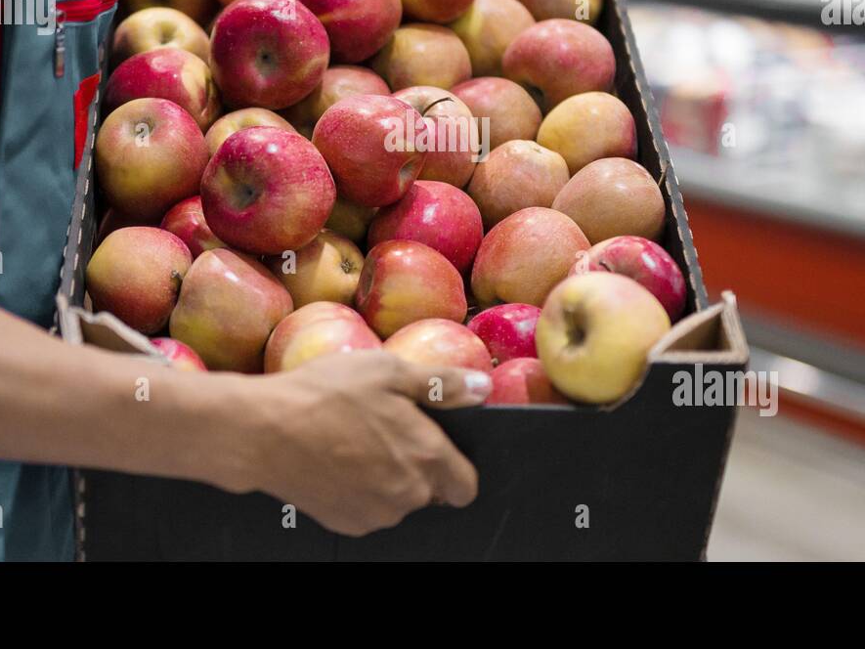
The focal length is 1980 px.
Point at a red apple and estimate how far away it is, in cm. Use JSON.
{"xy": [267, 191], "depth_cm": 120.0}
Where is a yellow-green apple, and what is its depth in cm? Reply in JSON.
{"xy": [598, 335], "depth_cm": 106.7}
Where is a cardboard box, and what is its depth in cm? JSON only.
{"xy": [511, 447], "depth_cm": 104.5}
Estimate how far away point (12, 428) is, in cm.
98.2
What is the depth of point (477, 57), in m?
1.47
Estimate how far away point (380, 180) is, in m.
1.26
